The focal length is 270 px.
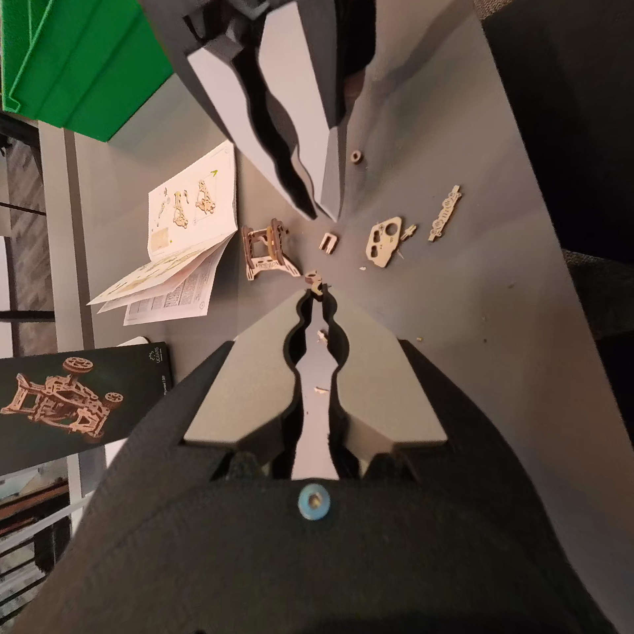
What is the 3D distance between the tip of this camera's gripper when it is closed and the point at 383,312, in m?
0.053

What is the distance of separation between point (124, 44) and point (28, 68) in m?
0.110

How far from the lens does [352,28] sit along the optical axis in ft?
0.365

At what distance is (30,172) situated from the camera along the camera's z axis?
10.115ft

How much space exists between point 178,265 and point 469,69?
24.4cm

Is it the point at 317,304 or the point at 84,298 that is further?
the point at 84,298

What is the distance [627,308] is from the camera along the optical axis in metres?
0.577

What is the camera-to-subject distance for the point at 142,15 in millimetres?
247

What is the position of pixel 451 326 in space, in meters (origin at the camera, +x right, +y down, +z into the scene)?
(0.079, 0.005, 0.156)

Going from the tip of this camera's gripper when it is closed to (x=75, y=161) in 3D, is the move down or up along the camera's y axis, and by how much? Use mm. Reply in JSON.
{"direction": "up", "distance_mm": 263}

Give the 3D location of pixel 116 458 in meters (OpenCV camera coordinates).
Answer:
(-0.045, 0.032, 0.060)

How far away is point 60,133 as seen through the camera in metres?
0.518

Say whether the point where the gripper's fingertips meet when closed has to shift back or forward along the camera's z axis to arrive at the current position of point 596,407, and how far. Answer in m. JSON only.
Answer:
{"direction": "back", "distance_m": 0.028}

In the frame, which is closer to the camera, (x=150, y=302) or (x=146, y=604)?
(x=146, y=604)

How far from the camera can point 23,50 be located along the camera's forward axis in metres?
0.342

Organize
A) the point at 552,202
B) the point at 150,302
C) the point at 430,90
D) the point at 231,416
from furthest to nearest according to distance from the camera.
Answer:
the point at 150,302
the point at 552,202
the point at 430,90
the point at 231,416

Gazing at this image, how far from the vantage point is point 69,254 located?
495mm

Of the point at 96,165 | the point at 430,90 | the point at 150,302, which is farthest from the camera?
the point at 96,165

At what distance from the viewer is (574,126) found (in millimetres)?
178

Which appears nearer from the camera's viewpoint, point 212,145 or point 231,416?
point 231,416

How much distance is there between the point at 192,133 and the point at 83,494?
1.973 ft

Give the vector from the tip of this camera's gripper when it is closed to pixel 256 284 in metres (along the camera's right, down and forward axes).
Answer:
(-0.054, -0.014, 0.088)

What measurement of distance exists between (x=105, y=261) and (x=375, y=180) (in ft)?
1.416

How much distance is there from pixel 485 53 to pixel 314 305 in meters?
0.176

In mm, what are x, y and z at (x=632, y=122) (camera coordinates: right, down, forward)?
(186, -115, 157)

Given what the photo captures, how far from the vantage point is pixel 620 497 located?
0.391ft

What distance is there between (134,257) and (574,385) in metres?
0.454
